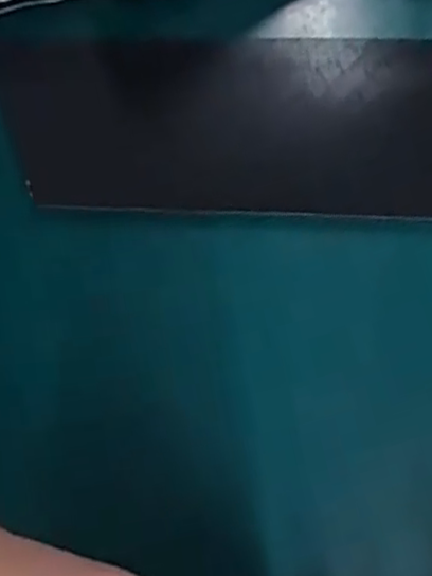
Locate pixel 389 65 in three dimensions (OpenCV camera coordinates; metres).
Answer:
(0.085, -0.110, 0.348)

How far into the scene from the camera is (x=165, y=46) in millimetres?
365

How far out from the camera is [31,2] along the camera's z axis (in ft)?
1.284

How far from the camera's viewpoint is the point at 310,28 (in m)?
0.348

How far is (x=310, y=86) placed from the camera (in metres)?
0.363

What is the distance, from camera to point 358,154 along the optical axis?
41.9 cm

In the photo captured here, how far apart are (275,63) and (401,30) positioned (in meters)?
0.063

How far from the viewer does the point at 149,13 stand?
0.384m

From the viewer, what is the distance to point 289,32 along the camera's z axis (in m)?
0.356

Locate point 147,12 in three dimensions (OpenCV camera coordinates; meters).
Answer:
(-0.036, -0.146, 0.384)

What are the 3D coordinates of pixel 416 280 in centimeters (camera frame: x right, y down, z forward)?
(8.3, -0.3, 29.8)

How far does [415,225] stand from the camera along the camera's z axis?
29.0 centimetres

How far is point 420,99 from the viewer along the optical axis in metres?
0.369
